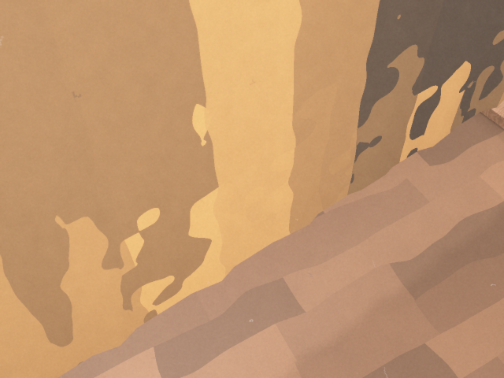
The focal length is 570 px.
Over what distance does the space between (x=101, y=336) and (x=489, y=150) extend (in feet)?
0.955

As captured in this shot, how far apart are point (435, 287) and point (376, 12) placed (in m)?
0.182

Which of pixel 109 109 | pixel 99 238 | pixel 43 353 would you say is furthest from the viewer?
pixel 43 353

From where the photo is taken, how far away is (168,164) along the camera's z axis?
19.4 centimetres

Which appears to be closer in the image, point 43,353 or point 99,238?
point 99,238

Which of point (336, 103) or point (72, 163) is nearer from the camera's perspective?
point (72, 163)

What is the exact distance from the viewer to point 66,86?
14.9 centimetres

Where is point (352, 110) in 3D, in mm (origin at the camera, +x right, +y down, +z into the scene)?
(43, -34, 244)

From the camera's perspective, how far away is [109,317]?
8.94 inches

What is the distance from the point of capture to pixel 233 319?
1.045 feet

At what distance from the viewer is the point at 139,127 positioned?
0.174 metres

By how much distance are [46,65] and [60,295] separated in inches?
3.72

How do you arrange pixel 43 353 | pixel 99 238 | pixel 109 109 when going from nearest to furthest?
pixel 109 109 → pixel 99 238 → pixel 43 353

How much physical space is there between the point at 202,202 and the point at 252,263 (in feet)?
0.428

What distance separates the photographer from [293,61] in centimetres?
19.8

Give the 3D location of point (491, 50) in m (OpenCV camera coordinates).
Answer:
(0.122, -0.071, 0.288)

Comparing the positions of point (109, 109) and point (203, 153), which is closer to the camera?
point (109, 109)

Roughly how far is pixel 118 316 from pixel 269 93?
0.110m

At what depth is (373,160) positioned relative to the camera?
283 mm

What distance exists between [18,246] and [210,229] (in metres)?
0.079

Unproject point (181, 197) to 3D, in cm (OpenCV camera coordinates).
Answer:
(-2.6, 0.3, 21.0)

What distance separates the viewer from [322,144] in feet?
0.798

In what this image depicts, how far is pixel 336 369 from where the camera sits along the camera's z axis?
301 millimetres
